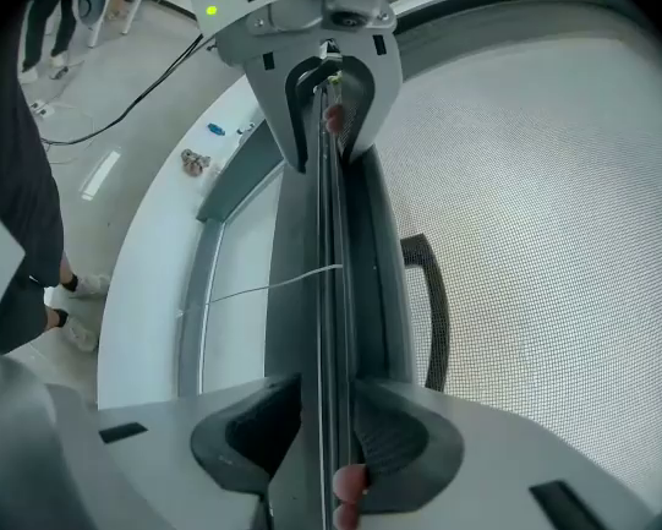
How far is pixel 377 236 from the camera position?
123 millimetres

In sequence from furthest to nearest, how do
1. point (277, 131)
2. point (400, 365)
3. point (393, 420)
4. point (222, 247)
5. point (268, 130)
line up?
point (222, 247)
point (268, 130)
point (277, 131)
point (400, 365)
point (393, 420)

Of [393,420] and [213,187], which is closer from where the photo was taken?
[393,420]

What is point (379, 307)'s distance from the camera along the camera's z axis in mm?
110

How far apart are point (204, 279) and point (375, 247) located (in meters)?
0.738

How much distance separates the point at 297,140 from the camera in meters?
0.132

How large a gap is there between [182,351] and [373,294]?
75.2 centimetres

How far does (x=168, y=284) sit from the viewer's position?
0.568 m

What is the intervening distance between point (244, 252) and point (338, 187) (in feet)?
1.667

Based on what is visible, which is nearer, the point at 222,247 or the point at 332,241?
the point at 332,241

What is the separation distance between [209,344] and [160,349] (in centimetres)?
19.3

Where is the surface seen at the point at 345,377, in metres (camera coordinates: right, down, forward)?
(0.009, 0.068, 0.100)

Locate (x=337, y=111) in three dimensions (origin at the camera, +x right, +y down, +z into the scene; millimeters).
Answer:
(6, -143, 149)

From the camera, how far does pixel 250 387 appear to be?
0.238 feet

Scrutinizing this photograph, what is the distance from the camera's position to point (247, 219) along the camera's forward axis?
61.4cm

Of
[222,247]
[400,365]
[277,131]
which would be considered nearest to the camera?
[400,365]

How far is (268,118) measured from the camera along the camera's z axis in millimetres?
114

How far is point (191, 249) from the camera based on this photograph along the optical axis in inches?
25.54

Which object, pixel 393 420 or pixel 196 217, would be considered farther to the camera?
pixel 196 217

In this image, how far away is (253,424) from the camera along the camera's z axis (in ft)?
0.176

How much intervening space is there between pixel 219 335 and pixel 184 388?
0.260 m

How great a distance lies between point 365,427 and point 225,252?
72.6 cm

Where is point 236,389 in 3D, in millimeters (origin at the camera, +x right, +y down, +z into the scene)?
(-43, 57, 68)
